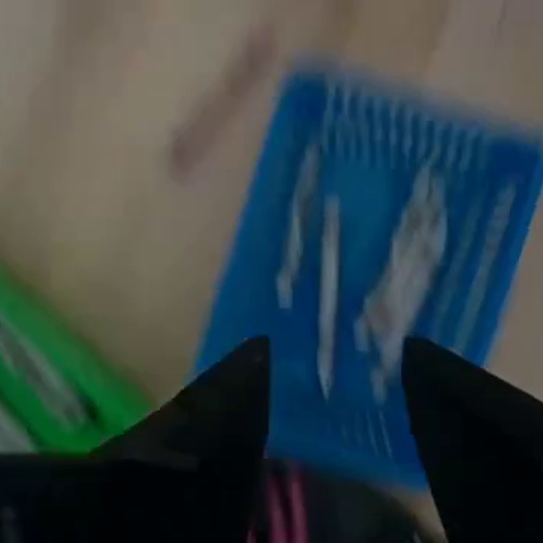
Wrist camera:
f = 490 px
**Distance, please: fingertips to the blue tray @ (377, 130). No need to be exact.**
155 millimeters.

